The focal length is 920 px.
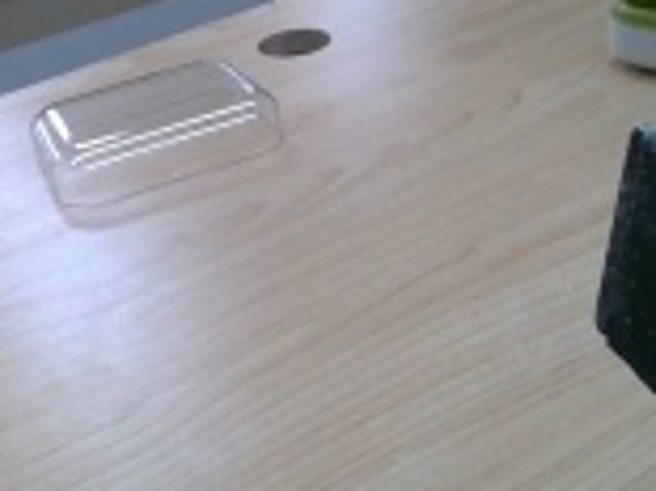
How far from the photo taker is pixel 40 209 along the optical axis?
48.0 cm

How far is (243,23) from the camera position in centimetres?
67.8

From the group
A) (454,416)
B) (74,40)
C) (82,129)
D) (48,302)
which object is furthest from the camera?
(74,40)

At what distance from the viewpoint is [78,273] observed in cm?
42.9

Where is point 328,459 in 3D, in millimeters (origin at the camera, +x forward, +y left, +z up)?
(325, 2, -71)

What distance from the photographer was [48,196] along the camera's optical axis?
1.613 ft

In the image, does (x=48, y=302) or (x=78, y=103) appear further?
(x=78, y=103)

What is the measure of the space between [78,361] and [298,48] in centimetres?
31.9

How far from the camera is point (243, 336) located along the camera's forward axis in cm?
38.1

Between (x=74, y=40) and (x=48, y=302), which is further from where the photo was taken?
(x=74, y=40)

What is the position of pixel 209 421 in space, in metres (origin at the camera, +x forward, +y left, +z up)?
(0.343, 0.044, -0.064)

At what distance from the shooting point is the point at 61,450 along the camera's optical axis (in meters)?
0.33

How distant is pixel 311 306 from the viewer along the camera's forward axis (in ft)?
1.29

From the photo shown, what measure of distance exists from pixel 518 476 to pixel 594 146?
21.6cm

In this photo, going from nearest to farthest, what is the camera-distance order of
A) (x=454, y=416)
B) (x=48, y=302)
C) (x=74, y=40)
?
(x=454, y=416) < (x=48, y=302) < (x=74, y=40)

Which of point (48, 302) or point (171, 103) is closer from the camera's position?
point (48, 302)

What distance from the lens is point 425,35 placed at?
0.61 m

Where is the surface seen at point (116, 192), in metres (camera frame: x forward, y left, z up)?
(0.488, 0.114, 0.028)

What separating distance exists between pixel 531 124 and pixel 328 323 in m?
0.18

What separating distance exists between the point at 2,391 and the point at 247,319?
0.346 ft

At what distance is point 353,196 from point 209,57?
0.22m

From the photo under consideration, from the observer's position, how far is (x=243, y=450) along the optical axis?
1.079 feet

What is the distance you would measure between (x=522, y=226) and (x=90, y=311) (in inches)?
7.58
